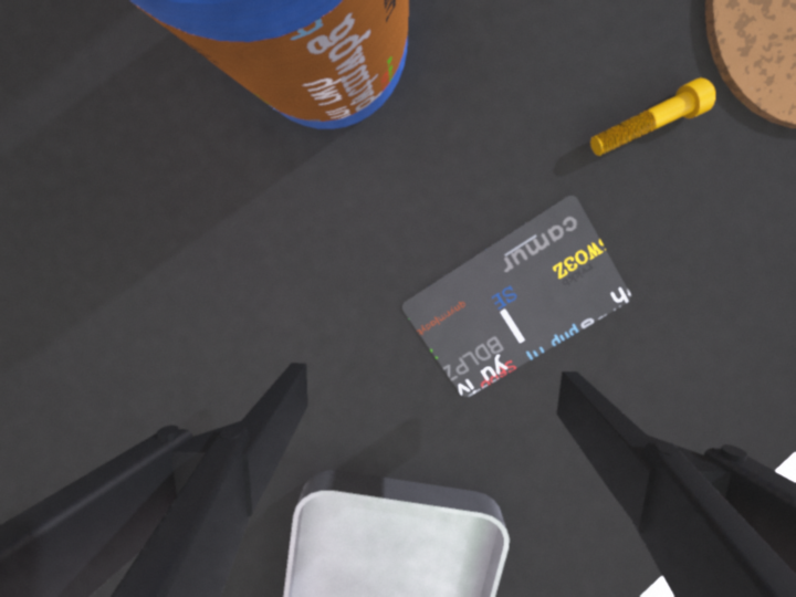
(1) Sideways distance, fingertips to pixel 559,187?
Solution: 5.3 cm to the right, approximately.
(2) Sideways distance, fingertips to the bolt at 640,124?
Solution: 7.7 cm to the right, approximately.
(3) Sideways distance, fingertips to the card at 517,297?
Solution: 3.9 cm to the right, approximately.
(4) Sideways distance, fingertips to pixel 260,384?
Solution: 7.8 cm to the left, approximately.
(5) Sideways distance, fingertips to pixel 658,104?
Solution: 8.8 cm to the right, approximately.
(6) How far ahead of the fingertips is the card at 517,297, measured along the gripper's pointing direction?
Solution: 3.8 cm.
